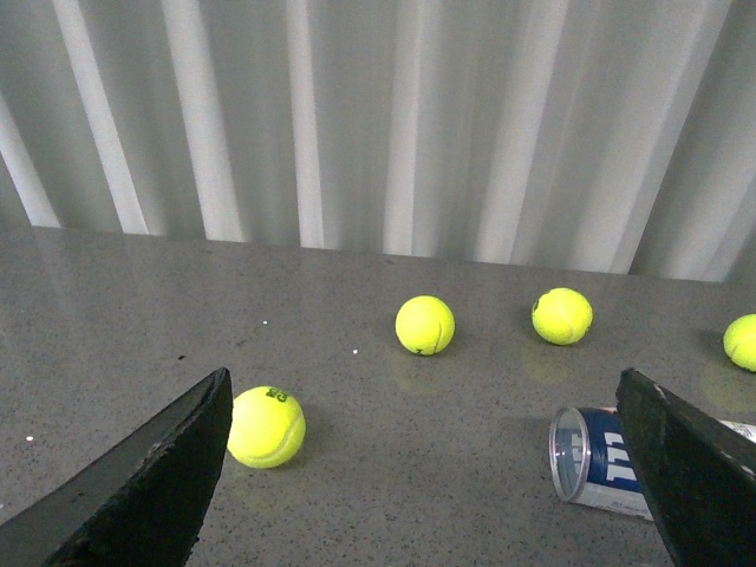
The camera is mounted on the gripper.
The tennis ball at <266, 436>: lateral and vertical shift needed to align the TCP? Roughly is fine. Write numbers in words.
Left ten centimetres, down twenty-two centimetres
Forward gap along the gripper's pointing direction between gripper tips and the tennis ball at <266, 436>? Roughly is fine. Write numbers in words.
Nineteen centimetres
